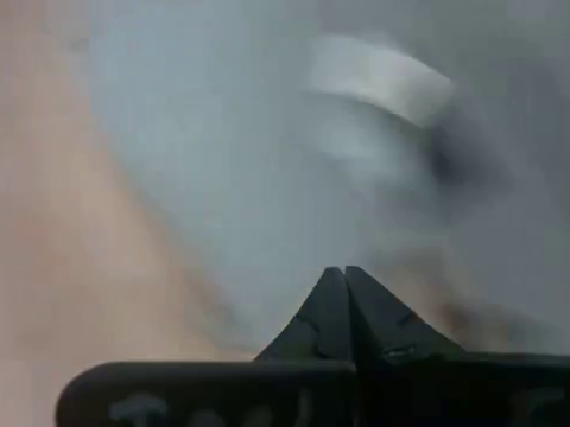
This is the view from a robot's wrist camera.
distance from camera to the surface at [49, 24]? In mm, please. 488 mm
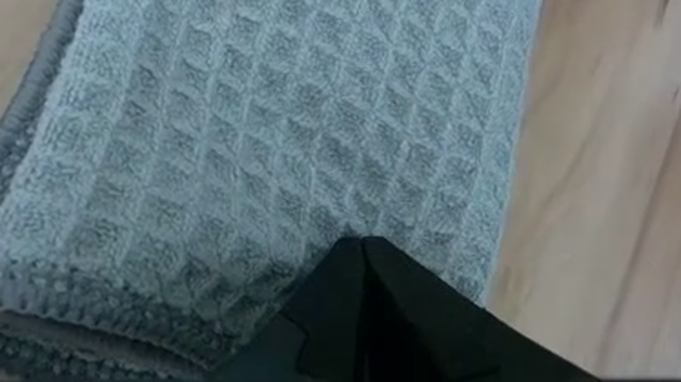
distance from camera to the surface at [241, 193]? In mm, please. 100 mm
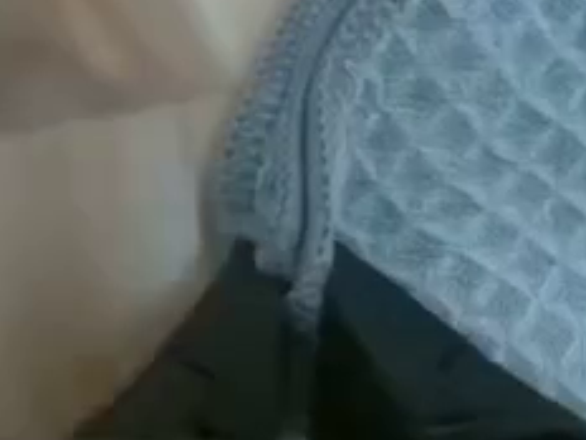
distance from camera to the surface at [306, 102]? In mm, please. 107 mm
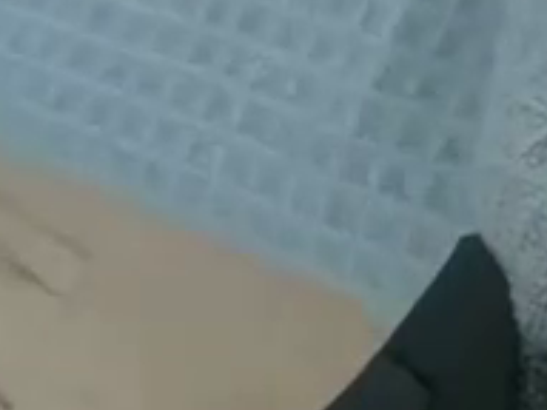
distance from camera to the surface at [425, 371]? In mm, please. 71 mm
